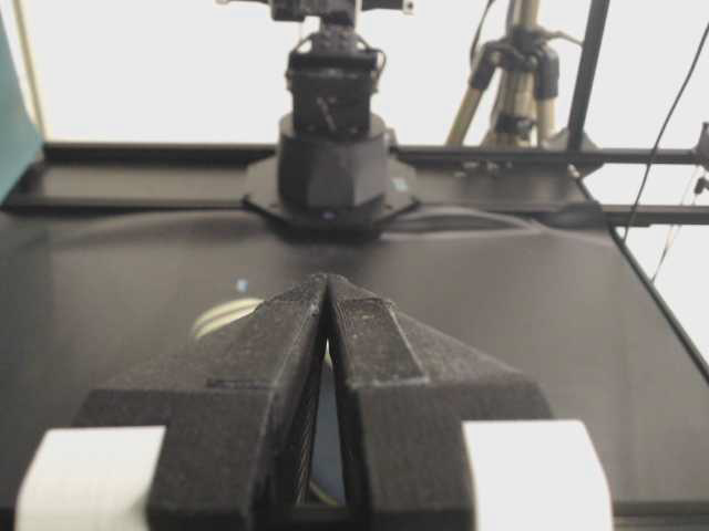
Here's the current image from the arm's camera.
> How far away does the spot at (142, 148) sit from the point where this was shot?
approximately 91.8 centimetres
